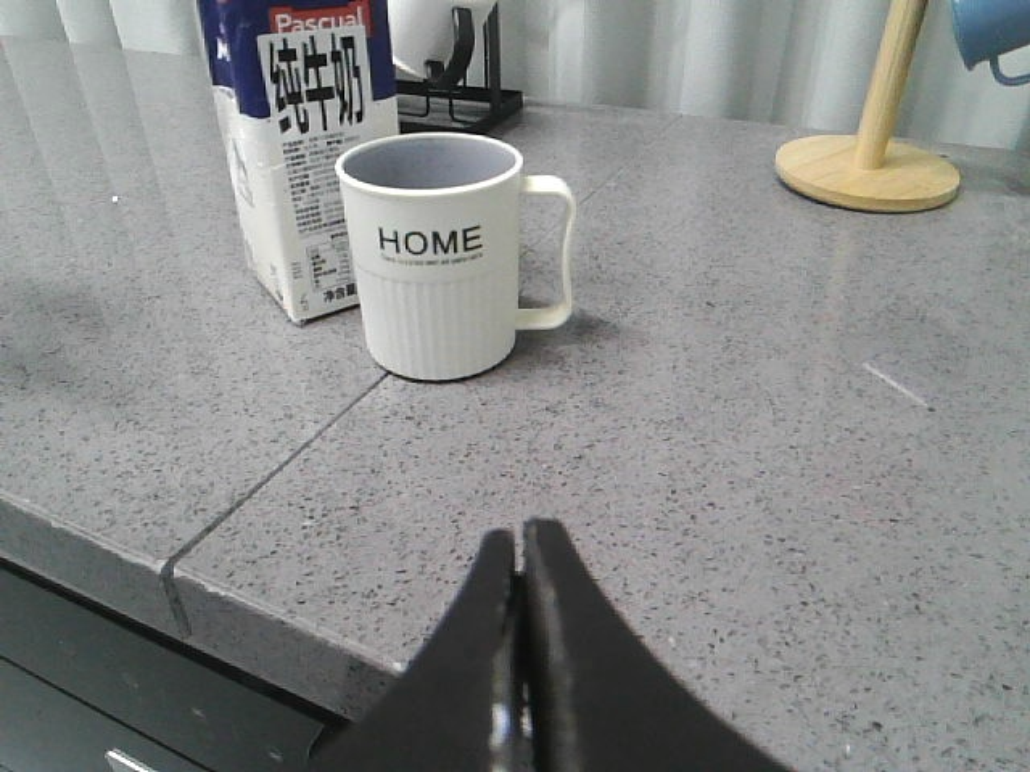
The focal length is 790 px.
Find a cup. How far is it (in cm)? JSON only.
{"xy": [438, 256], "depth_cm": 33.9}
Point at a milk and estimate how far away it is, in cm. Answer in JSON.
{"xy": [308, 153], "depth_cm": 37.6}
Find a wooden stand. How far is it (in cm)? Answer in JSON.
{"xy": [869, 161], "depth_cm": 57.7}
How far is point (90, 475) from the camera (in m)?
0.33
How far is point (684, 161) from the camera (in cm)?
63.6
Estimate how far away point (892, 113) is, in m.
0.56
